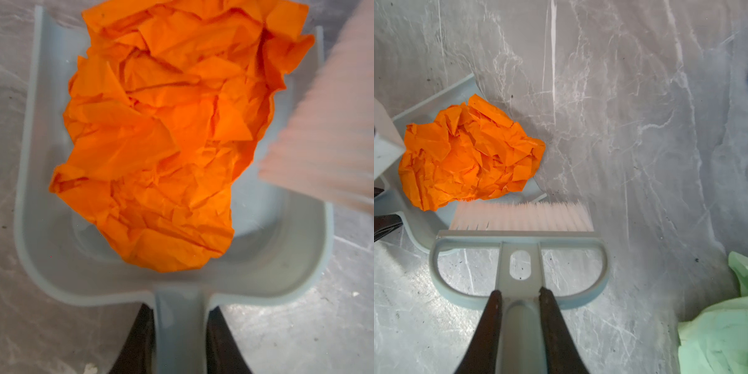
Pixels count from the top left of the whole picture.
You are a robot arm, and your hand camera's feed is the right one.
Input: What's the distance from my viewpoint to the orange crumpled paper scrap at (468, 155)? Use a full sentence.
Output: Measured from the camera, the orange crumpled paper scrap at (468, 155) is 166mm away.
Input: closer one? point (481, 274) / point (595, 38)
Use a full sentence.
Output: Point (481, 274) and point (595, 38) differ in depth, and the closer of them is point (481, 274).
Input: So how far is point (475, 44) from point (595, 38)? Use a full sentence.
Output: Point (475, 44) and point (595, 38) are 123mm apart.
Input: what is distance of point (424, 305) to the camera
Use a full sentence.
Output: Point (424, 305) is at a depth of 171mm.
